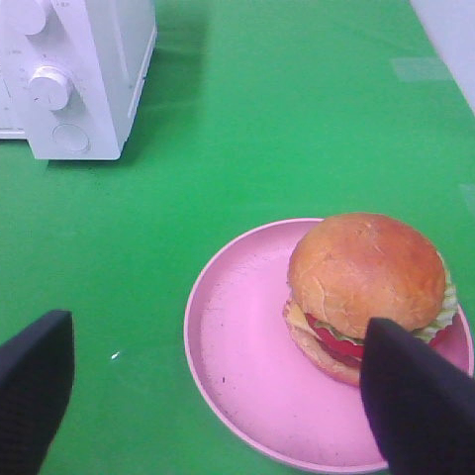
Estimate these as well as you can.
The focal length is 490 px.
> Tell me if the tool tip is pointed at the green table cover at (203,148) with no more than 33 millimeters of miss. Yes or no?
no
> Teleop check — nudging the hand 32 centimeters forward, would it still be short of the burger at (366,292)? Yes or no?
no
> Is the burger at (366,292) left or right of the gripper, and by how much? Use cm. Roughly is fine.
right: 9
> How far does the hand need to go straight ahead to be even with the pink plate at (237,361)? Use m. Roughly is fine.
0.22
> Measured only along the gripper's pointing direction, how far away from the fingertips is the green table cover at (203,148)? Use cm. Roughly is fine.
45
